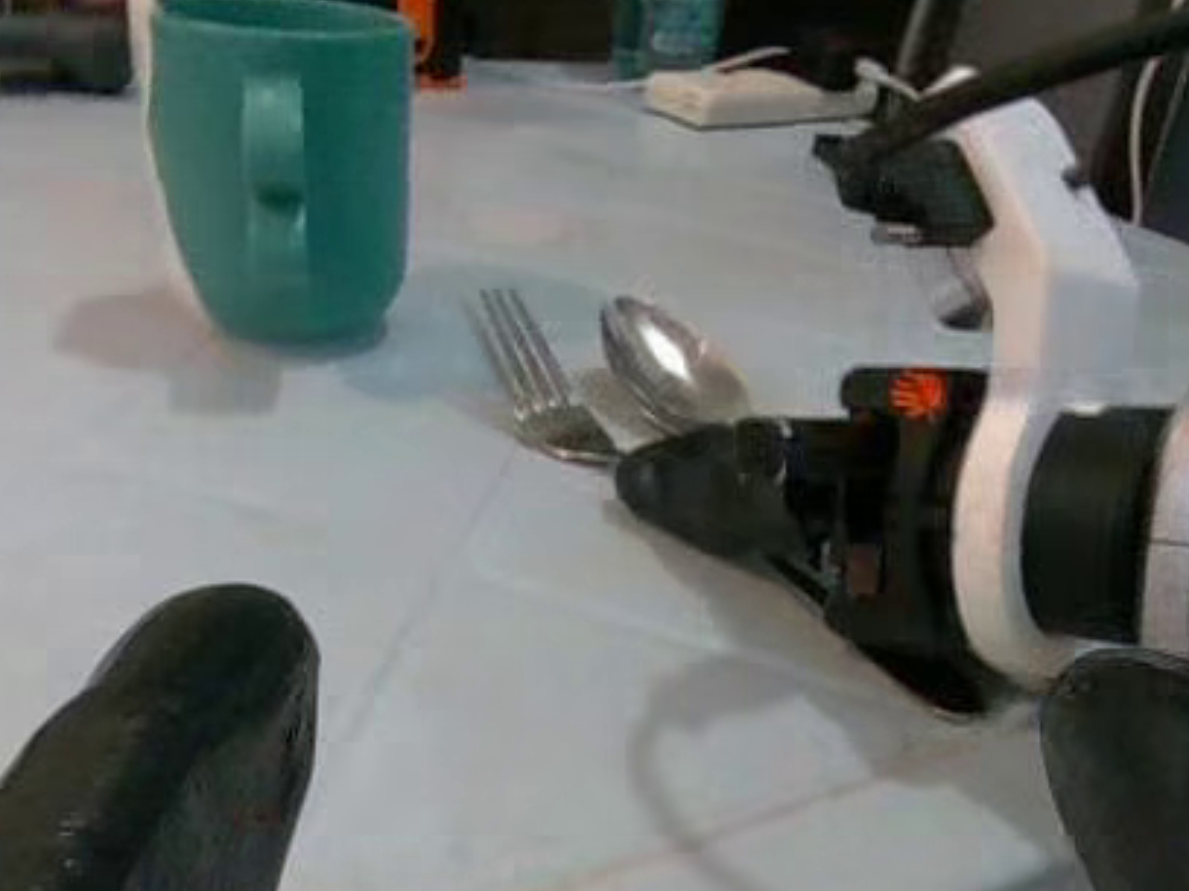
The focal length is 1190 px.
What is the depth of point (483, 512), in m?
0.29
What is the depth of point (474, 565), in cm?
27.4
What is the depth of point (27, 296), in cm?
38.3
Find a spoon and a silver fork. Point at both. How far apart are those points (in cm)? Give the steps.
Spoon: at (661, 360), depth: about 35.0 cm
Silver fork: at (553, 419), depth: about 33.5 cm
Difference in the image plane: about 3.7 cm
Depth difference = 35.0 - 33.5 = 1.5 cm
Total distance = sqrt(difference in the image plane^2 + depth difference^2) = sqrt(3.7^2 + 1.5^2) = 4.0 cm
